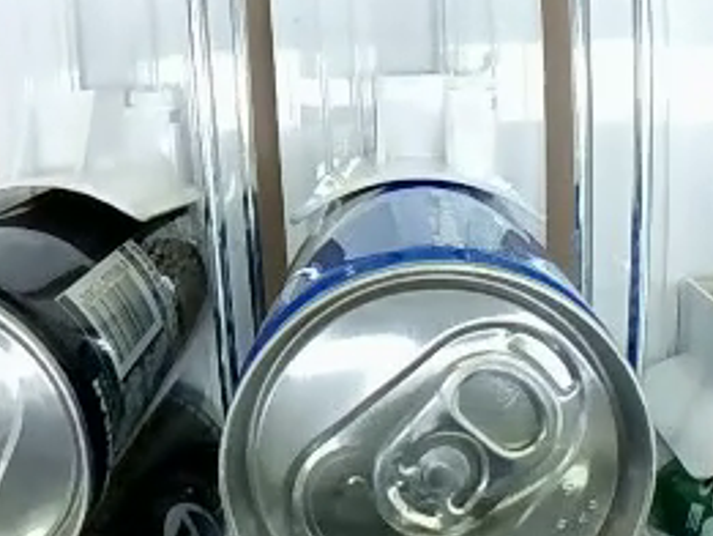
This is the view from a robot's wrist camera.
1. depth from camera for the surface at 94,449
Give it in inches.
around 5.2 in
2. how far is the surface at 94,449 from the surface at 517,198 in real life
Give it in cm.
around 13.7 cm
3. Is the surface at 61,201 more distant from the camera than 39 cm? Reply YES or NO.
NO
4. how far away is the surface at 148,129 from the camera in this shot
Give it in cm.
around 23.5 cm
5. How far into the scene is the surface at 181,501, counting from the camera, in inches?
around 7.8 in
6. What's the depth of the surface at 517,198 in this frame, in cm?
around 23.9 cm
